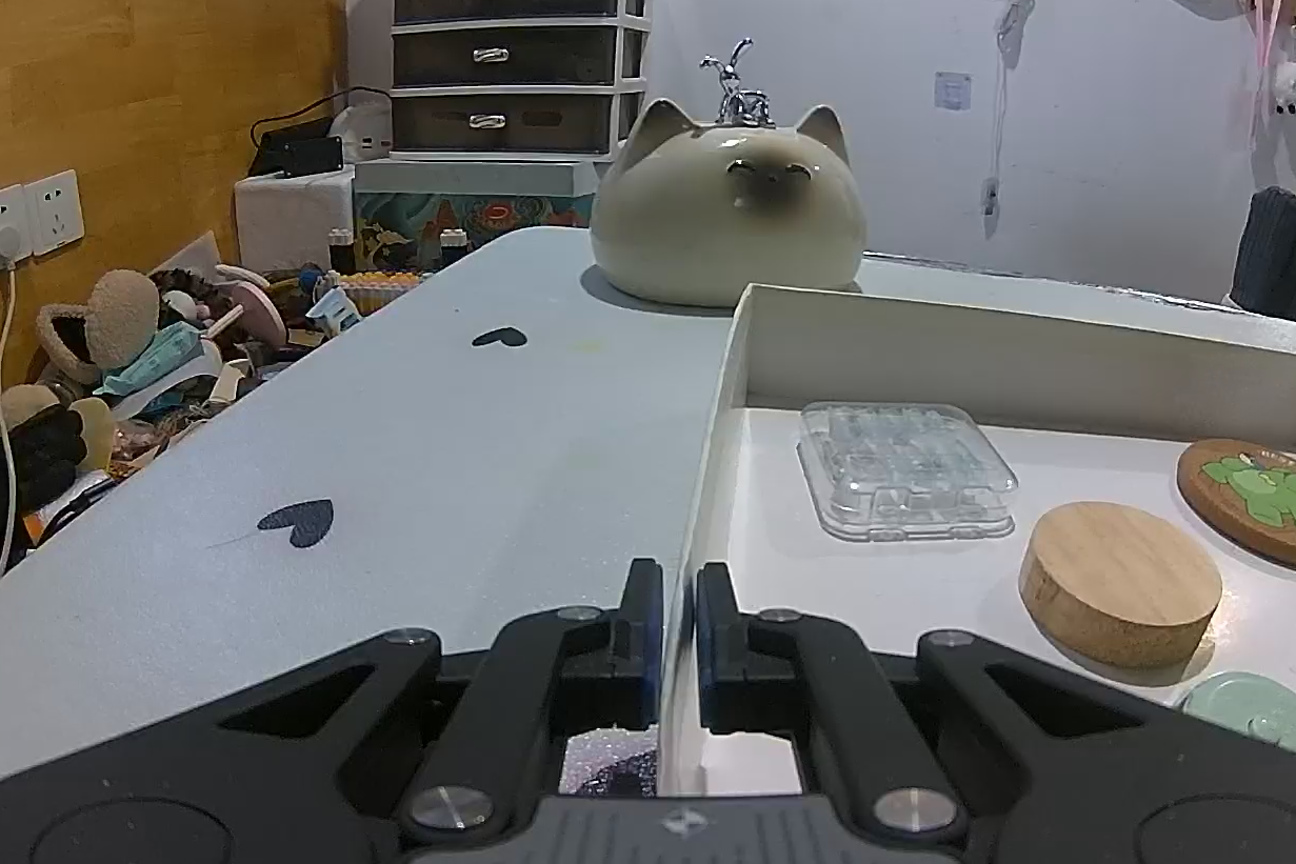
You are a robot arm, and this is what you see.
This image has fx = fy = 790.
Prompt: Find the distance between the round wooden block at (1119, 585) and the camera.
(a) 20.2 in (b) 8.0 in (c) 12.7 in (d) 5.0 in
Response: b

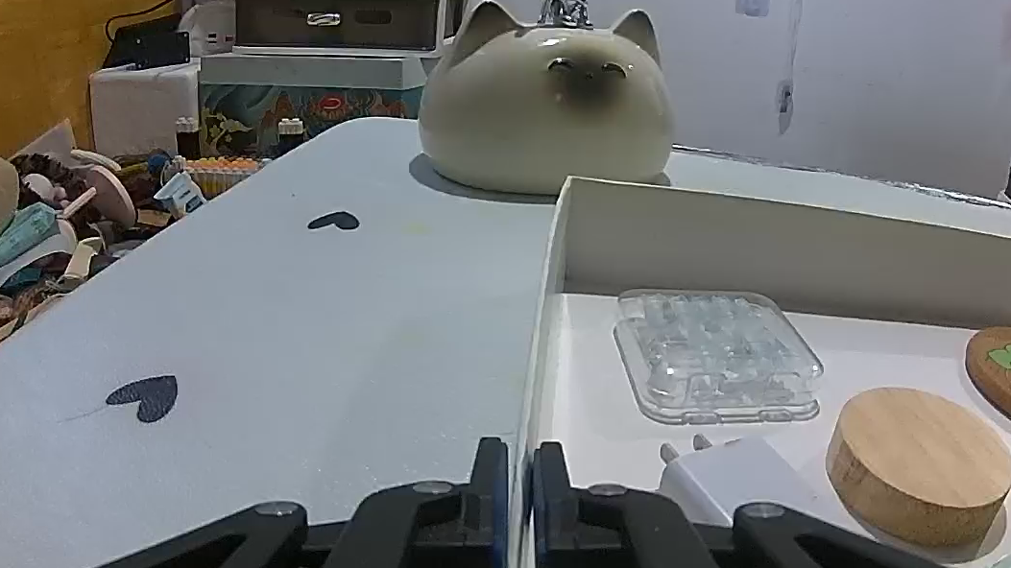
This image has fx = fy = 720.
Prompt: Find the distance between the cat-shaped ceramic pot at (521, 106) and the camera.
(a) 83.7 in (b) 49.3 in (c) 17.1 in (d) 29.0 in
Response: c

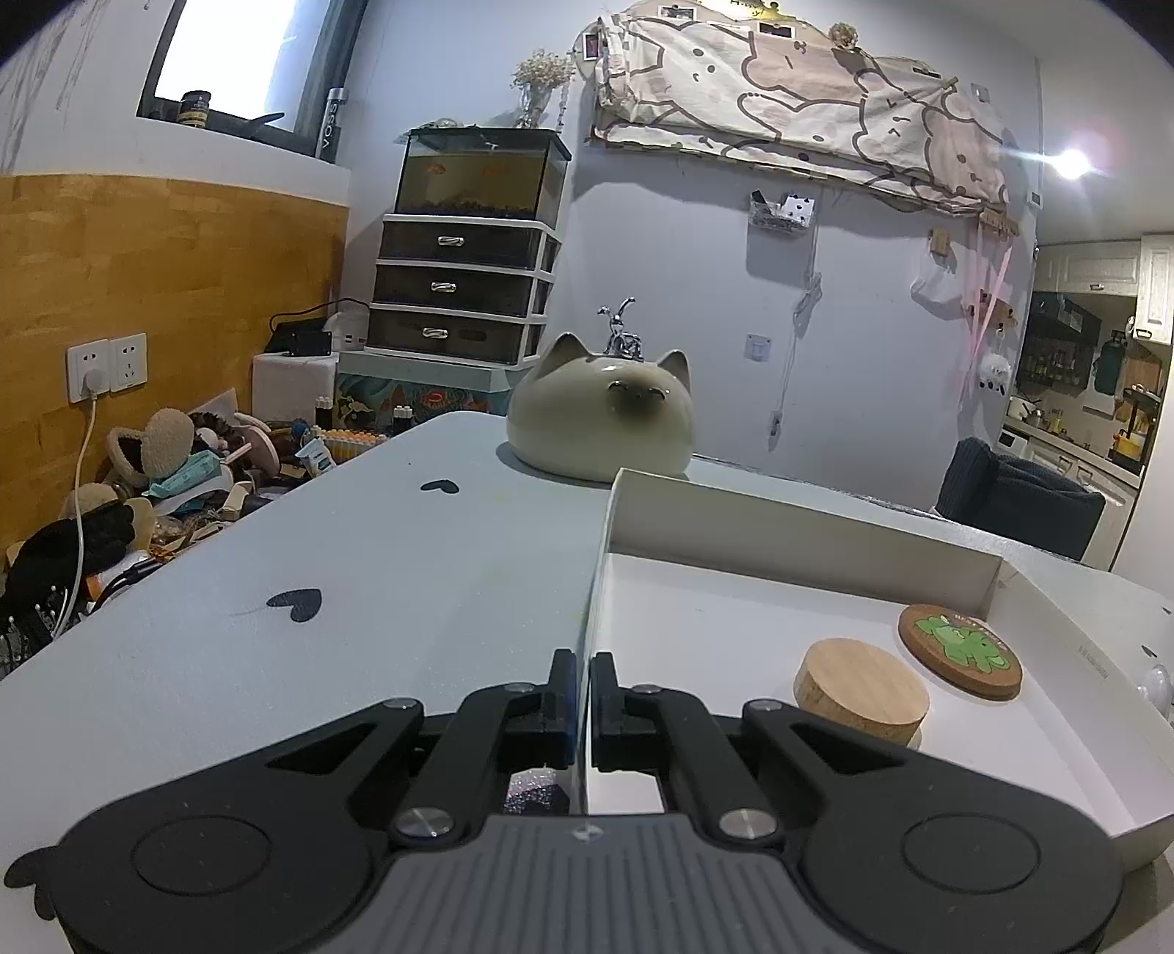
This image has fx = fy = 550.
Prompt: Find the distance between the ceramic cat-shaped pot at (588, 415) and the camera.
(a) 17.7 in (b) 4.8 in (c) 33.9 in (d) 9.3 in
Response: a

